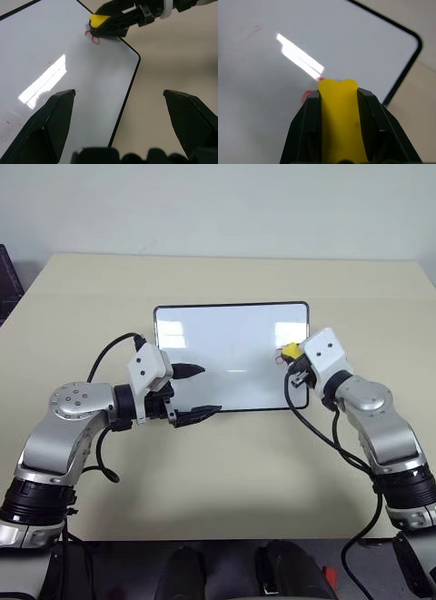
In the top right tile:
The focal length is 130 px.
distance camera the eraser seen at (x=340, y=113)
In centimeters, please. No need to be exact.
The eraser seen at (x=340, y=113) appears at a camera distance of 9 cm.
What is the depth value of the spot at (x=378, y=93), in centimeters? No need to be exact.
The spot at (x=378, y=93) sits 12 cm from the camera.
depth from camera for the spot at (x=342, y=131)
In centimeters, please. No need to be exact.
The spot at (x=342, y=131) has a depth from the camera of 9 cm.
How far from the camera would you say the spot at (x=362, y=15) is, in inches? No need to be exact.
In camera coordinates, the spot at (x=362, y=15) has a depth of 5 in.
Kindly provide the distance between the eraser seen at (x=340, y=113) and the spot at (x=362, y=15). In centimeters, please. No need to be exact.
A string stretched from the eraser seen at (x=340, y=113) to the spot at (x=362, y=15) would measure 11 cm.
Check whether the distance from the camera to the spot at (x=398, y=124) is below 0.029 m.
nope
